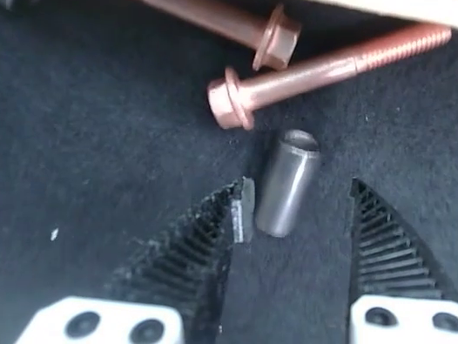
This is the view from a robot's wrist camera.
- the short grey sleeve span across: 1.8 cm
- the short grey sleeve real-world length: 4.3 cm
